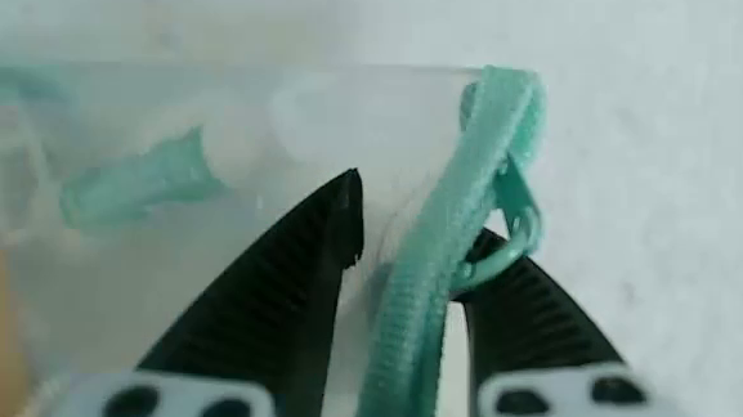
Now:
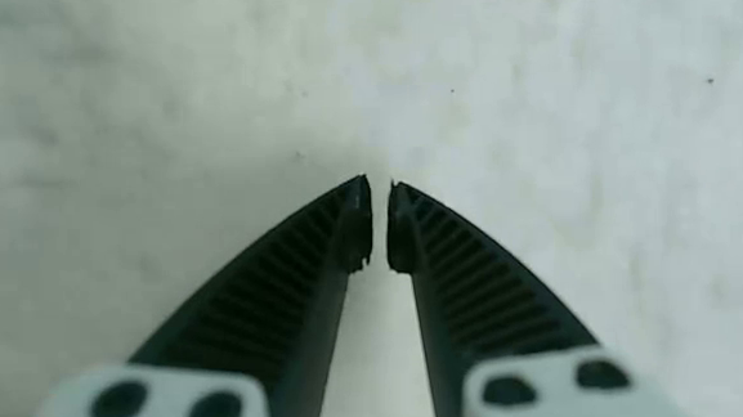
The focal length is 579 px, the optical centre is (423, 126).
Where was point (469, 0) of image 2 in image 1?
out of view
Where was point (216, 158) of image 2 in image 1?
out of view
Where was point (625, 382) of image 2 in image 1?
on the gripper
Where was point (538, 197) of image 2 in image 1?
out of view
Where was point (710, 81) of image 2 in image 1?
out of view
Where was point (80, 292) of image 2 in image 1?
out of view
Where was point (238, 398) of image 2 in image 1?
on the gripper
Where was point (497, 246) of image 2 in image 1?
on the gripper
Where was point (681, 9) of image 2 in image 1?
out of view
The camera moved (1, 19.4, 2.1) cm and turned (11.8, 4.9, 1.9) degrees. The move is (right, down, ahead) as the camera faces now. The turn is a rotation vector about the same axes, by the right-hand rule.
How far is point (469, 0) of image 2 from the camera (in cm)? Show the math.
Same point in image 1: out of view, so can't triangulate
Estimated depth ≈ 14.9 cm
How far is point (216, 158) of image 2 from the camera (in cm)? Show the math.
Same point in image 1: out of view, so can't triangulate
Estimated depth ≈ 14.2 cm
